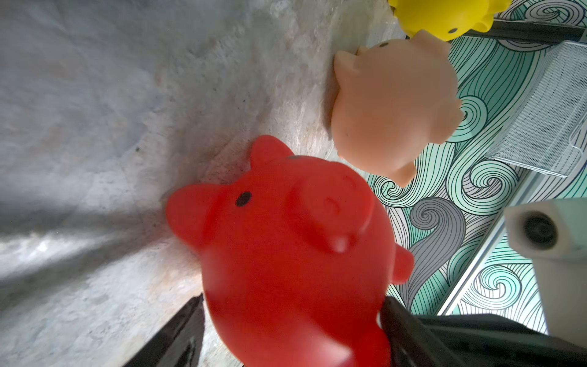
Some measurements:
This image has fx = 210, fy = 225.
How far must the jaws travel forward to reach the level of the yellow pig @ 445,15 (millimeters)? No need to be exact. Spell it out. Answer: two hundred four millimetres
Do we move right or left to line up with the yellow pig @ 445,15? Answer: right
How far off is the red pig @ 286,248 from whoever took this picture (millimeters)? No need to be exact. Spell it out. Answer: seventy-seven millimetres
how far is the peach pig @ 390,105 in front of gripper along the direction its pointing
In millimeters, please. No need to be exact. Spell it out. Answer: one hundred fifteen millimetres
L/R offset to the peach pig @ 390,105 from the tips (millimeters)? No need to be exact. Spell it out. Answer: right eighty-three millimetres
